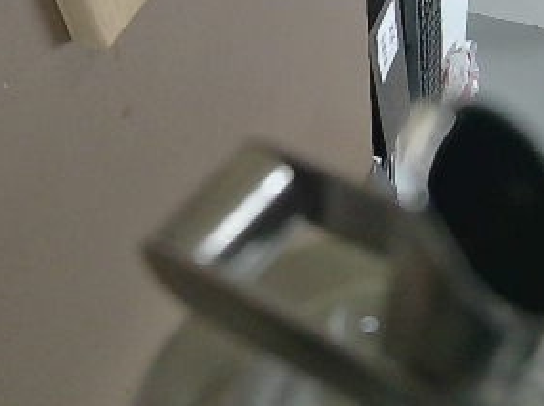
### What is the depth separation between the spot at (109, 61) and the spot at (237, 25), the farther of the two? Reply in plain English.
Relative to the spot at (109, 61), the spot at (237, 25) is further back by 0.103 m.

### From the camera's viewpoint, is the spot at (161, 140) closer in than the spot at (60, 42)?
Nope

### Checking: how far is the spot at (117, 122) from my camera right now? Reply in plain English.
The depth of the spot at (117, 122) is 0.386 m.

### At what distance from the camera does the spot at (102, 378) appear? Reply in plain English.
The z-distance from the camera to the spot at (102, 378) is 0.443 m.

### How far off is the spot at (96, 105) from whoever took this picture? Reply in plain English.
Seen from the camera, the spot at (96, 105) lies at a depth of 0.366 m.

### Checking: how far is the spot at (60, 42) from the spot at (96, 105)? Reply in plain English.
A straight line from the spot at (60, 42) to the spot at (96, 105) would be 0.041 m long.

